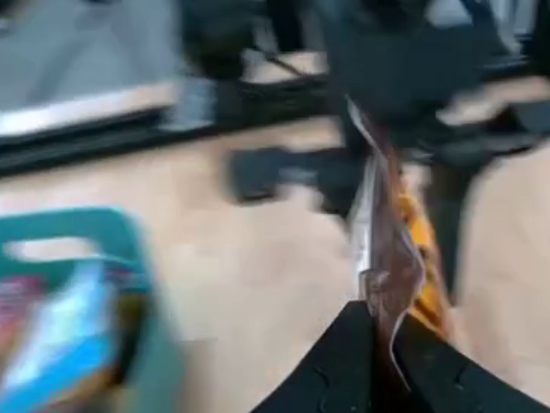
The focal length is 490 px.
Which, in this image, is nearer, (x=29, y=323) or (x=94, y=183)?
(x=29, y=323)

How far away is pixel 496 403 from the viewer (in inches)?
2.26

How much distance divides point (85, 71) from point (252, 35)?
277.3cm

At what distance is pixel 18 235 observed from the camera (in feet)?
1.136

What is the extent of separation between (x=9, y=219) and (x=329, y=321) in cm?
23.2

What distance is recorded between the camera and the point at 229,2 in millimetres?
503

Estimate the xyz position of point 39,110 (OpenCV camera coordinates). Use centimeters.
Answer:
(-32.3, -13.1, 71.1)

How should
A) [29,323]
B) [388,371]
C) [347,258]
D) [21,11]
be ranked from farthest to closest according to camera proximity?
[21,11]
[347,258]
[29,323]
[388,371]

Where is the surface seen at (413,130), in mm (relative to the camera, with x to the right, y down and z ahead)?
(63, -34, 217)

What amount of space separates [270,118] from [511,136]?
368 millimetres

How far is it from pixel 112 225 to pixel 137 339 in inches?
2.93

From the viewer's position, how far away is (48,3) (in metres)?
4.103

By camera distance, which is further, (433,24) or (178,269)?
(178,269)

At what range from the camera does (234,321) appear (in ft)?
1.251

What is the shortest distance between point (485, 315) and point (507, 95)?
0.973 ft

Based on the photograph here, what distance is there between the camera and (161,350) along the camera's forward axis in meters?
0.314

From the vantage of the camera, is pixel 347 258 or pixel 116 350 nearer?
pixel 116 350

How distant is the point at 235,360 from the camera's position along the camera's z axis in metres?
0.354

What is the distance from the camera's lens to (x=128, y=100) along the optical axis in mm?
675

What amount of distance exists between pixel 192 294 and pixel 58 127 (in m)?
0.362

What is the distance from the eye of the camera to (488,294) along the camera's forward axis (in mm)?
345

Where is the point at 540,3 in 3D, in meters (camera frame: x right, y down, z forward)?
(0.281, -0.215, 0.502)

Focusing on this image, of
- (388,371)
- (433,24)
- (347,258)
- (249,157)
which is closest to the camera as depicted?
(388,371)
